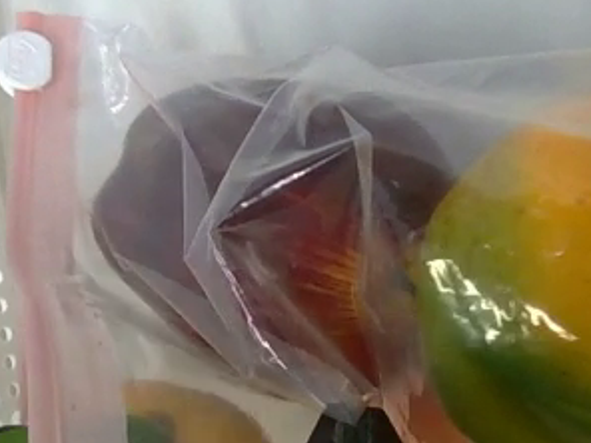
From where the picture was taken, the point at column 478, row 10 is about 9.0 inches away.
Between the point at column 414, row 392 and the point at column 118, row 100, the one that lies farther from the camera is the point at column 118, row 100.
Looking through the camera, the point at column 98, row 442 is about 6.6 inches away.
